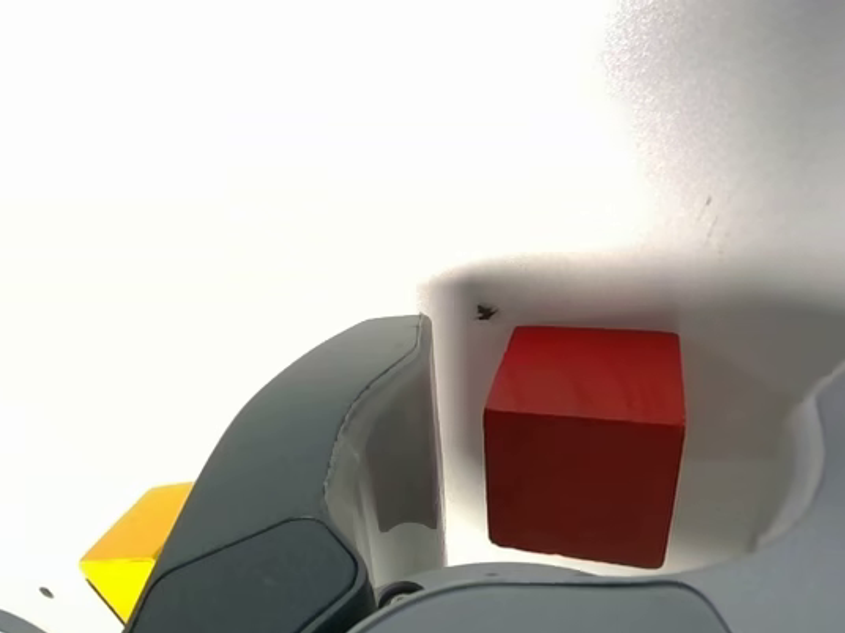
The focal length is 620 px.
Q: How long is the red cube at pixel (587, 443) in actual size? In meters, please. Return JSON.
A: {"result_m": 0.055}
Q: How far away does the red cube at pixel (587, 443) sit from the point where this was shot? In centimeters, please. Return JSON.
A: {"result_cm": 12.1}
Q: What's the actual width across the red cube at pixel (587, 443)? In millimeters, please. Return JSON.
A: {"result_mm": 38}
